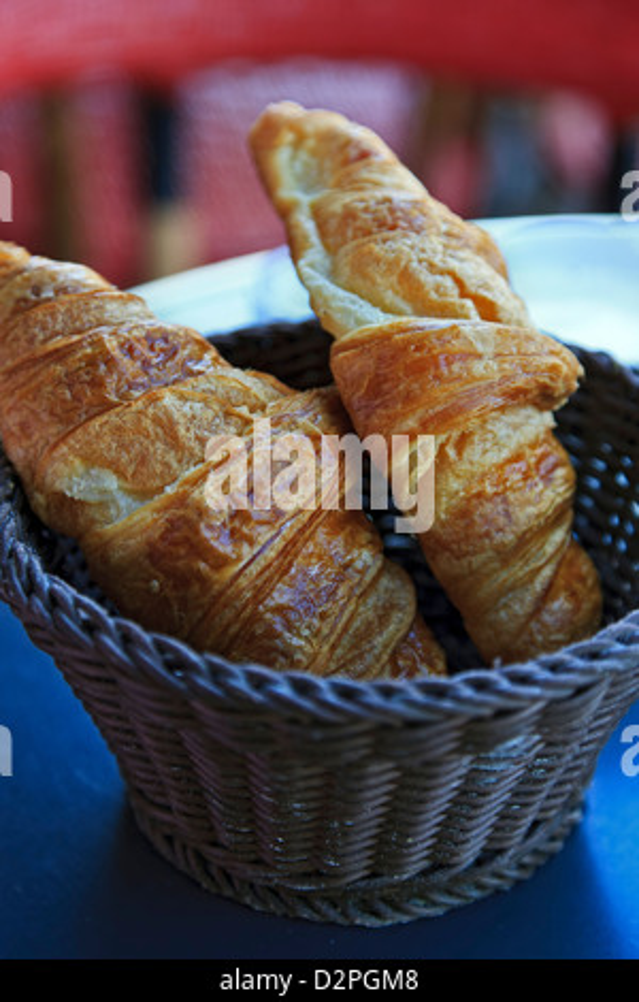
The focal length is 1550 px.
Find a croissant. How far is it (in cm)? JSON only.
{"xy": [439, 376], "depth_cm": 33.0}
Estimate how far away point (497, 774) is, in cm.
29.3
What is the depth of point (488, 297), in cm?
34.9
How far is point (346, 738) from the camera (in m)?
0.271
